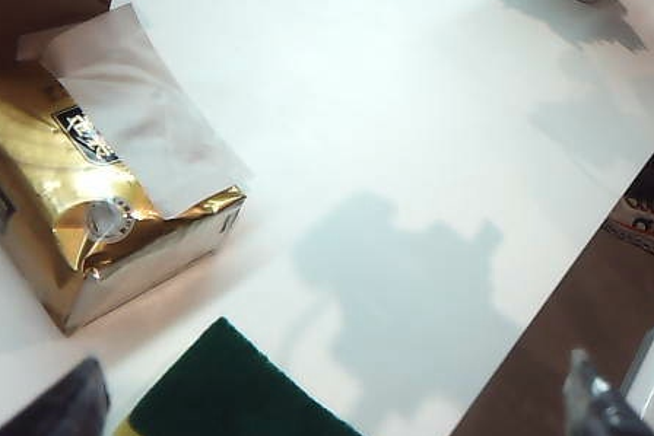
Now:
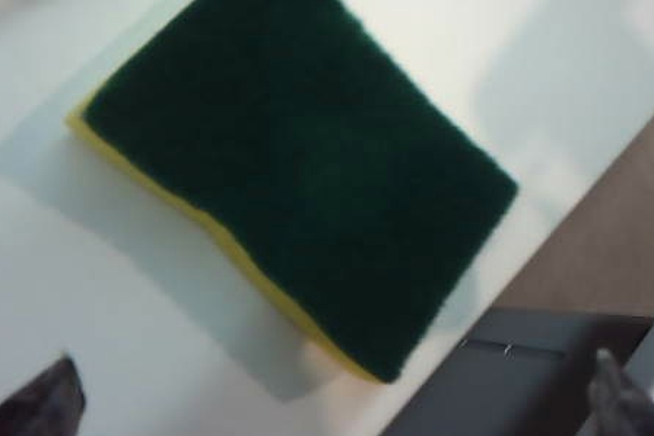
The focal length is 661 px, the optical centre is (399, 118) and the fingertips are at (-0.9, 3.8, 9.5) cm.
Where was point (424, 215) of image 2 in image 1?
out of view
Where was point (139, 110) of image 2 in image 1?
[153, 415]
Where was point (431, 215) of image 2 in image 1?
out of view
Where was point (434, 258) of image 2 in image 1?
out of view
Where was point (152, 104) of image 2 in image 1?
[159, 411]
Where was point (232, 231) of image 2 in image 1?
out of view
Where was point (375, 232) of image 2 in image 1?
out of view
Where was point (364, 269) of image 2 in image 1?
out of view
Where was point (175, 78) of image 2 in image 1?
[170, 396]
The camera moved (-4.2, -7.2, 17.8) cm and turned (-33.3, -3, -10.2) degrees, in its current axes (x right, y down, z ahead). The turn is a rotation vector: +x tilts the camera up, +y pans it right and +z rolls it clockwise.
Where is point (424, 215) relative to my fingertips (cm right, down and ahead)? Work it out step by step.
In image 1: out of view, so can't triangulate
Depth ≈ 18.0 cm
Right of the camera = (x - centre x) · depth / focal length = (424 - 399) · 18.0 / 661 = 0.7 cm
Down from the camera = (y - centre y) · depth / focal length = (215 - 118) · 18.0 / 661 = 2.6 cm
Offset = (right, down, depth) - fingertips = (0.7, 2.6, 18.0) - (-0.9, 3.8, 9.5) = (1.6, -1.2, 8.5) cm
Between the fingers? no
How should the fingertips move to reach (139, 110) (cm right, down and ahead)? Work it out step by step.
In image 1: (153, 415)
Lens distortion: small
With the camera's turn undone = (153, 415) rotated by (33.3, 3, 10.2) degrees = (194, -29)
Parallax in y = -29 - 110 = -139 px
Pixels from centre = -29 - 118 = -147 px
Depth = (focal length · move down - pixels from centre · move ahead) / parallax = (661 · (-7.2) - (-147) · 17.8) / (-139) = (-4759.2 - (-2616.6)) / (-139) = -2142.6 / (-139) = 15.4 cm
Right of the camera = (x - centre x) · depth / focal length = (139 - 399) · 15.4 / 661 = -6.1 cm
Down from the camera = (y - centre y) · depth / focal length = (110 - 118) · 15.4 / 661 = -0.2 cm
Offset = (right, down, depth) - fingertips = (-6.1, -0.2, 15.4) - (-0.9, 3.8, 9.5) = (-5.2, -4.0, 5.9) cm
Between the fingers? no
